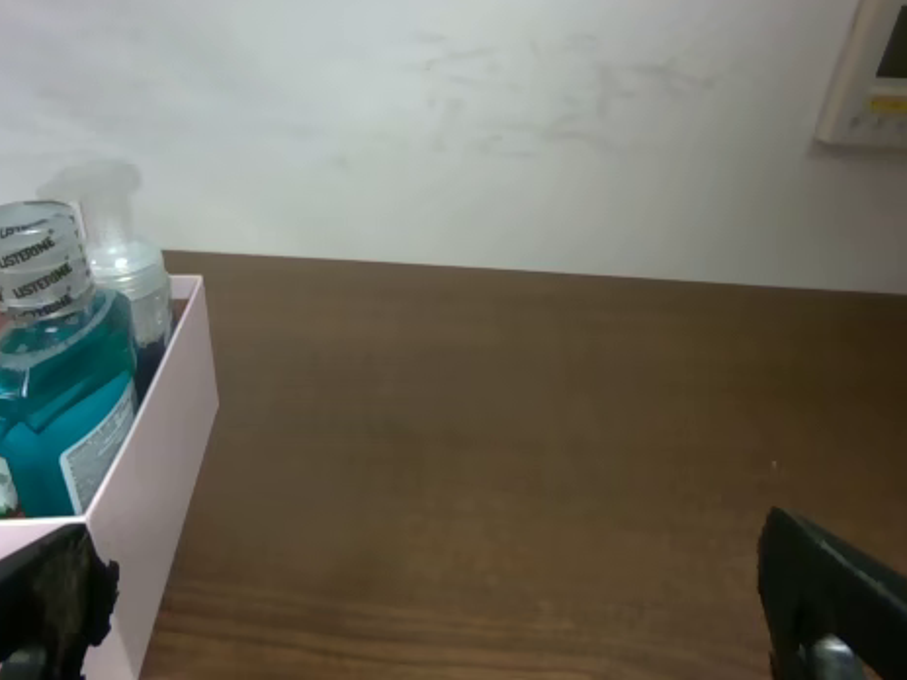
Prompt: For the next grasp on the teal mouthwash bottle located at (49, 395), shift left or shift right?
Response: left

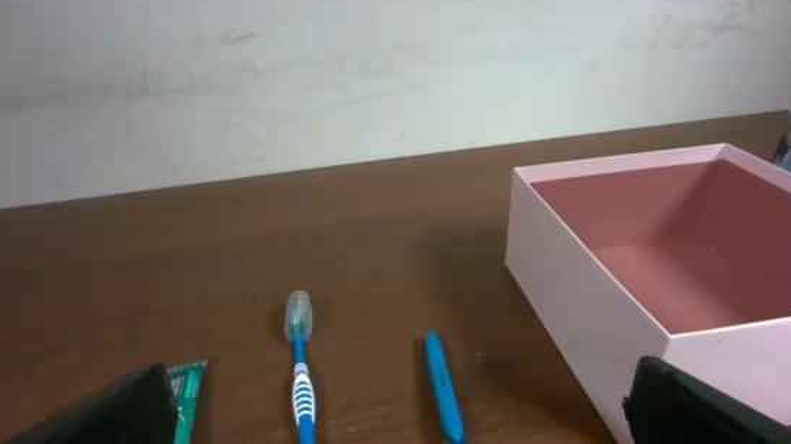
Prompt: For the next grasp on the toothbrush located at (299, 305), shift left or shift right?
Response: left

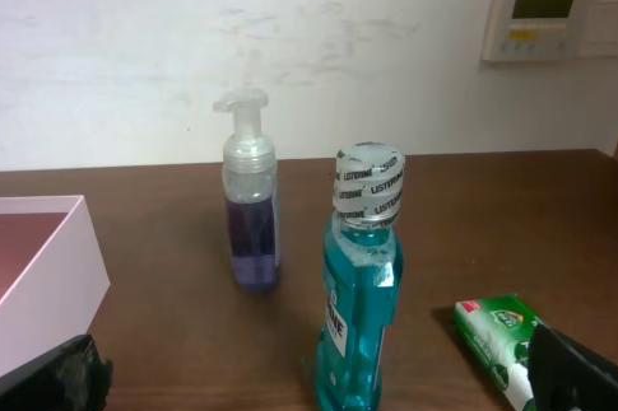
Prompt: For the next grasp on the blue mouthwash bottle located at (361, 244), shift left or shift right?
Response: right

